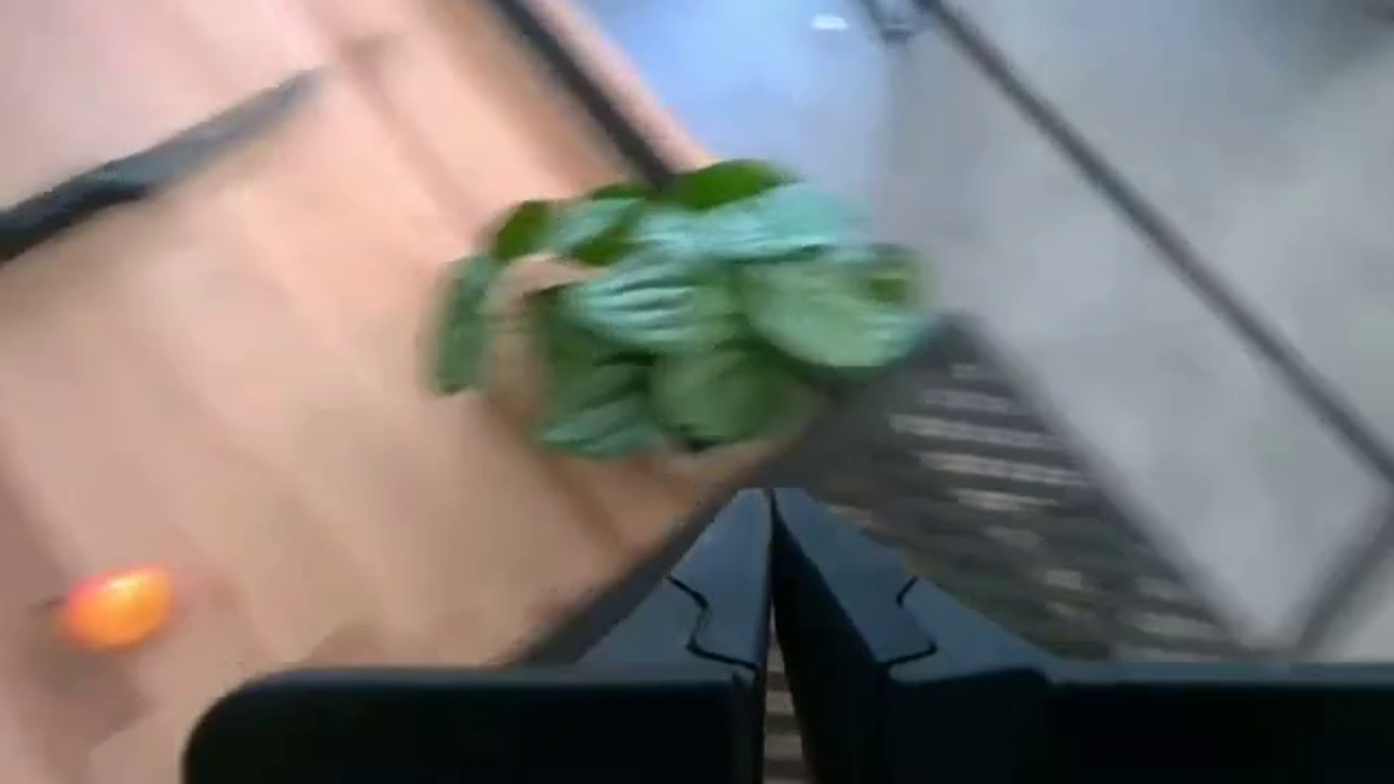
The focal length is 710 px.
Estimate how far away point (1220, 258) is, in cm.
162.8
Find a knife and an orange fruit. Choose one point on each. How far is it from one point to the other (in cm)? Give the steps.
Knife: pixel (123, 181), depth: about 34.2 cm
Orange fruit: pixel (118, 608), depth: about 27.2 cm
Offset in the image plane: about 19.6 cm
Depth offset = 34.2 - 27.2 = 7.0 cm
Straight-line distance = sqrt(offset in the image plane^2 + depth offset^2) = sqrt(19.6^2 + 7.0^2) = 20.8 cm
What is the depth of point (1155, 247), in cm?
159.9
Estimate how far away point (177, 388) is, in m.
0.325
